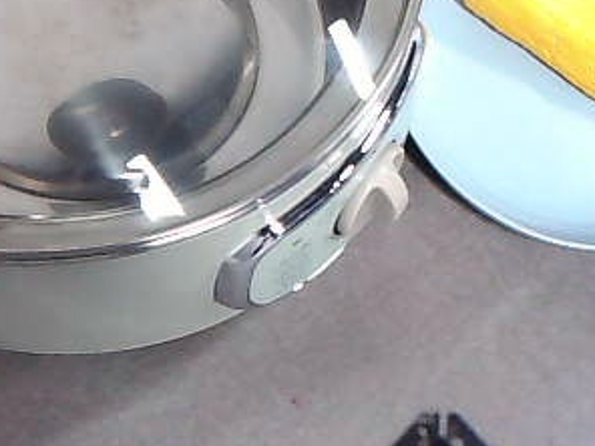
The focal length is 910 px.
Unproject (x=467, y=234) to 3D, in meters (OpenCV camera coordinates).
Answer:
(0.078, 0.005, 0.418)

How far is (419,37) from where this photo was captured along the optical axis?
0.299 m

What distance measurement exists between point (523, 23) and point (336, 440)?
0.213 m

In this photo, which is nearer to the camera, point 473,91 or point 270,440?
point 270,440

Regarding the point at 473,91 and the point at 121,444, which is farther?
the point at 473,91

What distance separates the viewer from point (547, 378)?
39.8 cm

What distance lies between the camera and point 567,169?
42.7 centimetres

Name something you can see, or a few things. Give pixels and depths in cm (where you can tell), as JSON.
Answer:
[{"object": "yellow-orange corn", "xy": [571, 23], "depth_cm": 42.0}, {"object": "sage-green steamer", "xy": [105, 288], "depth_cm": 28.6}, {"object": "light-blue plate", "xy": [585, 169], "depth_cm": 42.7}, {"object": "glass lid", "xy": [83, 19]}]

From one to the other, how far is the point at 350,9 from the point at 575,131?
6.72 inches

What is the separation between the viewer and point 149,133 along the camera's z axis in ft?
1.274

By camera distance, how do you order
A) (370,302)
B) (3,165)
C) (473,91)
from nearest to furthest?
(3,165) < (370,302) < (473,91)

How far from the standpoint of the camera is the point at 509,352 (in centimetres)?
40.1

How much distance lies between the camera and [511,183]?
42.2 cm

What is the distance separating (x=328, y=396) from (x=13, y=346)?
4.92 inches

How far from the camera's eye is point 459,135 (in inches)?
16.82

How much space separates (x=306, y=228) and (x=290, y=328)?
104mm

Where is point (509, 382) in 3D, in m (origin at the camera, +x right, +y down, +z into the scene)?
(0.094, 0.071, 0.396)

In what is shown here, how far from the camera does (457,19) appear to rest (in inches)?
17.55
